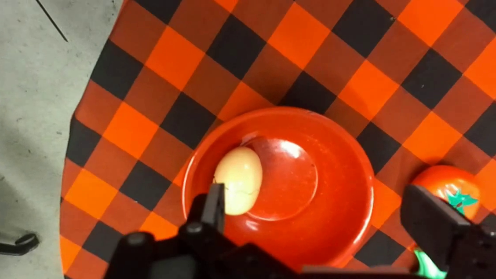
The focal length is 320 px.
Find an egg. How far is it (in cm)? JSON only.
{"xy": [241, 176], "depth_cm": 28.7}
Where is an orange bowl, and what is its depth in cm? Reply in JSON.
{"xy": [338, 176], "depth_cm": 30.5}
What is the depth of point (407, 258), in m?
0.350
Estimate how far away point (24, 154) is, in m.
1.131
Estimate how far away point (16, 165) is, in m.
1.143
